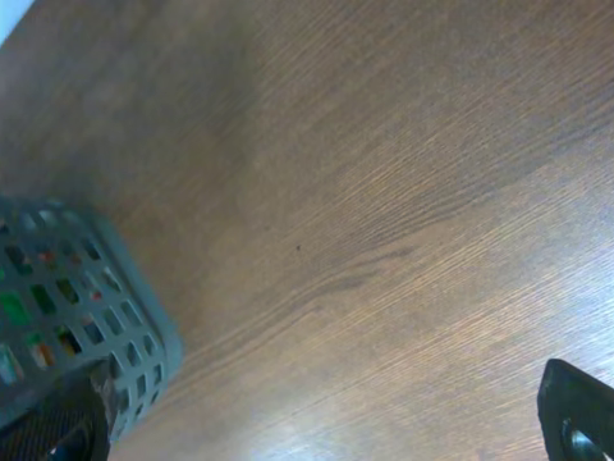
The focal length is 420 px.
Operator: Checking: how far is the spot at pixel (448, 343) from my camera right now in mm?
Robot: 336 mm.
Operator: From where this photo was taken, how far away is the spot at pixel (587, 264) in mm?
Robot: 293 mm.
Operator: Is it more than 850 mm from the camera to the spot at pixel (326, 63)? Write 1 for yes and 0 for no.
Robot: 0
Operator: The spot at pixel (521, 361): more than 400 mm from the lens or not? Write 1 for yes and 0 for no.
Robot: 0
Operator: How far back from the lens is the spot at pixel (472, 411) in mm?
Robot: 336 mm.
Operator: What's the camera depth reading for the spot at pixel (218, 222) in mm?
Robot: 397 mm.
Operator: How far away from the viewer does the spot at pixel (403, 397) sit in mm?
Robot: 355 mm.
